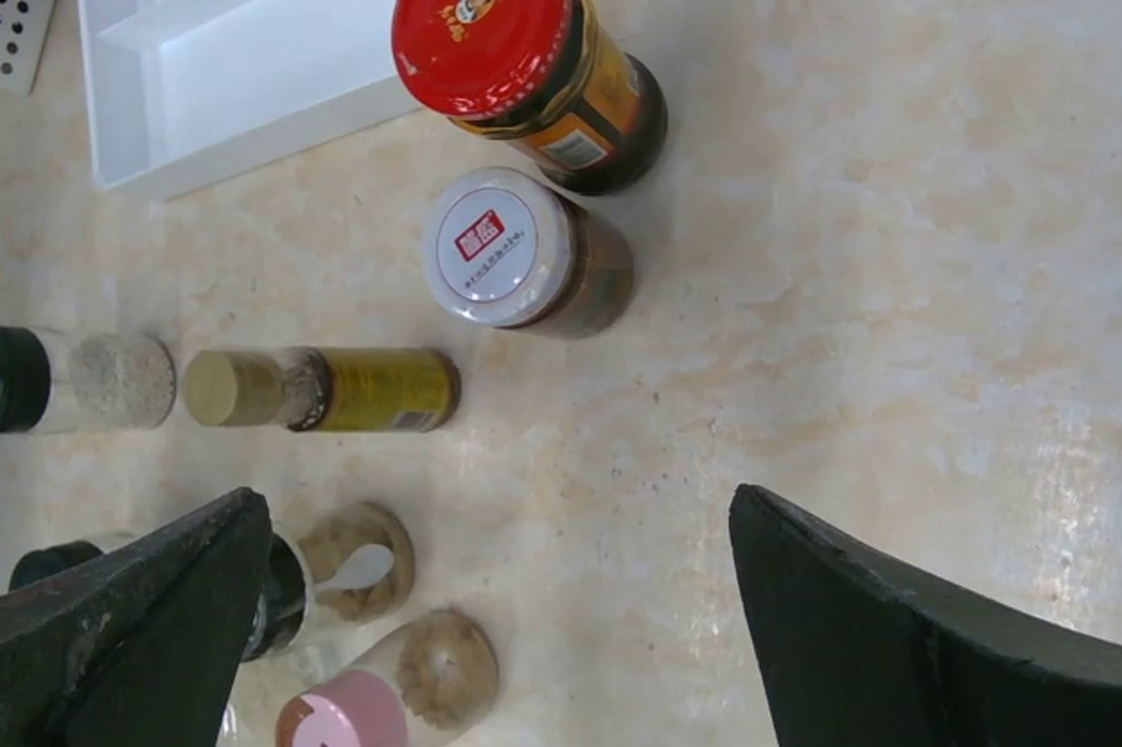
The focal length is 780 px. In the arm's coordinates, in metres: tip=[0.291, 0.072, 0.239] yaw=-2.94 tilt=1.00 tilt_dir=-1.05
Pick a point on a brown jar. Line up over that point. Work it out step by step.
Brown jar: pixel (526, 261)
Spot straight below the gripper: (727, 464)
Error right in the picture ≈ -0.054 m
Error up in the picture ≈ 0.078 m
Picture right, in the arm's axes = (cos(yaw), sin(yaw)) = (cos(-2.94), sin(-2.94)) = (-0.980, -0.200)
Picture up, in the arm's axes = (-sin(yaw), cos(yaw)) = (0.200, -0.980)
Move = error right × picture right + error up × picture up = -0.054 × (-0.980, -0.200) + 0.078 × (0.200, -0.980) = (0.069, -0.066) m
New position = tip + move = (0.291, 0.072) + (0.069, -0.066) = (0.360, 0.006) m
Distance to move = √(0.069² + (-0.066)²) = 0.095 m
Lined up already (within 0.02 m)? 0.095 ≥ 0.02, so no
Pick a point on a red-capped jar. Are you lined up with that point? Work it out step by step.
Red-capped jar: pixel (516, 65)
Spot straight below the gripper: (727, 464)
Error right in the picture ≈ -0.039 m
Error up in the picture ≈ 0.133 m
Picture right, in the arm's axes = (cos(yaw), sin(yaw)) = (cos(-2.94), sin(-2.94)) = (-0.980, -0.200)
Picture up, in the arm's axes = (-sin(yaw), cos(yaw)) = (0.200, -0.980)
Move = error right × picture right + error up × picture up = -0.039 × (-0.980, -0.200) + 0.133 × (0.200, -0.980) = (0.065, -0.123) m
New position = tip + move = (0.291, 0.072) + (0.065, -0.123) = (0.356, -0.051) m
Distance to move = √(0.065² + (-0.123)²) = 0.139 m
Lined up (within 0.02 m)? 0.139 ≥ 0.02, so no
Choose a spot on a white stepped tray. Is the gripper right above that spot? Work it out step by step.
White stepped tray: pixel (236, 45)
Spot straight below the gripper: (727, 464)
Error right in the picture ≈ -0.297 m
Error up in the picture ≈ 0.256 m
Picture right, in the arm's axes = (cos(yaw), sin(yaw)) = (cos(-2.94), sin(-2.94)) = (-0.980, -0.200)
Picture up, in the arm's axes = (-sin(yaw), cos(yaw)) = (0.200, -0.980)
Move = error right × picture right + error up × picture up = -0.297 × (-0.980, -0.200) + 0.256 × (0.200, -0.980) = (0.342, -0.191) m
New position = tip + move = (0.291, 0.072) + (0.342, -0.191) = (0.633, -0.119) m
Distance to move = √(0.342² + (-0.191)²) = 0.392 m
Lined up (within 0.02 m)? 0.392 ≥ 0.02, so no
